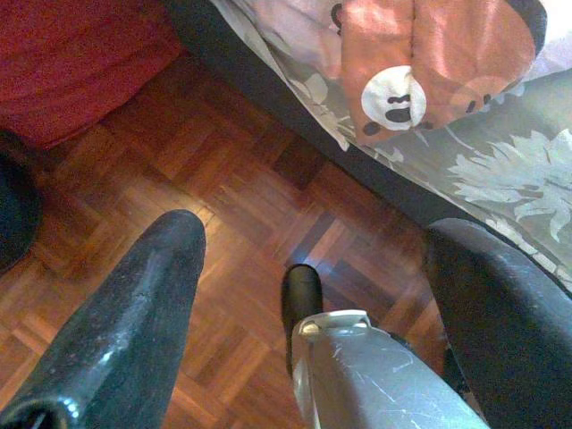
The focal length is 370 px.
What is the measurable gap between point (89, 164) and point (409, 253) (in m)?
0.598

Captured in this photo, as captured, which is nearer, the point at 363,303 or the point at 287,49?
the point at 287,49

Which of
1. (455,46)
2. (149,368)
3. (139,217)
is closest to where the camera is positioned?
(149,368)

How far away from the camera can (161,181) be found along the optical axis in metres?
0.646

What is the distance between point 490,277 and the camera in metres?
0.071

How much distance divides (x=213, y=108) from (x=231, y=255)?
0.268 metres

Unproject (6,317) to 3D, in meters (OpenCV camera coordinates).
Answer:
(-0.481, 0.180, 0.617)

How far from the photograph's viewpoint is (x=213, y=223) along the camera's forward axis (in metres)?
0.643

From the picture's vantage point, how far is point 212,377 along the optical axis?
0.621m

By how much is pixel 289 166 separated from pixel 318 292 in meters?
0.229

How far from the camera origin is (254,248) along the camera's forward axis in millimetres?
642

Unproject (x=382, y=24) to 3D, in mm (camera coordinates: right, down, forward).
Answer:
(62, -121, 230)

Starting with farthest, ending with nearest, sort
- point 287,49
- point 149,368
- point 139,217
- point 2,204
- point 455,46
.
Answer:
point 139,217, point 2,204, point 287,49, point 455,46, point 149,368

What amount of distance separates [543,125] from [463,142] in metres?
0.062

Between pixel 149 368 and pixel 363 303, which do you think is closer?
pixel 149 368

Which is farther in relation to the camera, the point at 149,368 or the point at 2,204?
the point at 2,204

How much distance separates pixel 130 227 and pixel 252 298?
0.249 meters

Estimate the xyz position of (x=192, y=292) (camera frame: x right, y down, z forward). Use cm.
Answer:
(-2.3, 2.0, 8.9)

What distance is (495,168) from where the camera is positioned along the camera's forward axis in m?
0.327

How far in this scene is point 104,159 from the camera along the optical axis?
64.7 cm

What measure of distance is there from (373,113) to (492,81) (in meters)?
0.079

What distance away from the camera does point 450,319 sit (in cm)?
8.6

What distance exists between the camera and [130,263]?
6.8 cm
